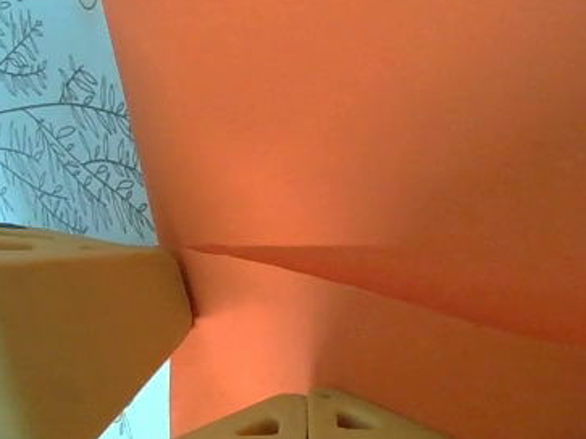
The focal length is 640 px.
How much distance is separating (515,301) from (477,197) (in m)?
0.011

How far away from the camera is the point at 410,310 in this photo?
0.075m

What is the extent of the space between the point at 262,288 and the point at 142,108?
0.038m

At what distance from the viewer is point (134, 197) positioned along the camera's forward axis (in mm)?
120

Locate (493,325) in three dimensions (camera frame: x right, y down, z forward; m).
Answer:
(0.021, 0.011, 0.068)

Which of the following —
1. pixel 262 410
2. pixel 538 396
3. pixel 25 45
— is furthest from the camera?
pixel 25 45

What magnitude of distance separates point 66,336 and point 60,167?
63mm

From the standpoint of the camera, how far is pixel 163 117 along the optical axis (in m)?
0.104

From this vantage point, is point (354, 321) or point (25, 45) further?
point (25, 45)

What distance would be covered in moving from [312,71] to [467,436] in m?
0.047

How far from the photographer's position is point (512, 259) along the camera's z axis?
6.4 cm

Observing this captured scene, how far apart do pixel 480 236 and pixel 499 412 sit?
2.0 centimetres

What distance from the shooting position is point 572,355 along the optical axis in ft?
0.201

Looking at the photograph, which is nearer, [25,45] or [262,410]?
[262,410]

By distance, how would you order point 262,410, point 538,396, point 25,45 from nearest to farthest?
point 538,396
point 262,410
point 25,45

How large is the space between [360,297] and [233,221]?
1.01 inches

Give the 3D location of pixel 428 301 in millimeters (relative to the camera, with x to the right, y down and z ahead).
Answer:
(16, 9, 73)

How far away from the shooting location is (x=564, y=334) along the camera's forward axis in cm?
6.2

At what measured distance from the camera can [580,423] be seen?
0.205 ft

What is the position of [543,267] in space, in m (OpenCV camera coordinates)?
(0.024, 0.005, 0.062)

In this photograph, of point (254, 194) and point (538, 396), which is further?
point (254, 194)

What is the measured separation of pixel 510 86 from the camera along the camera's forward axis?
0.059m

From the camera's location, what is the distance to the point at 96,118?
12.4 centimetres
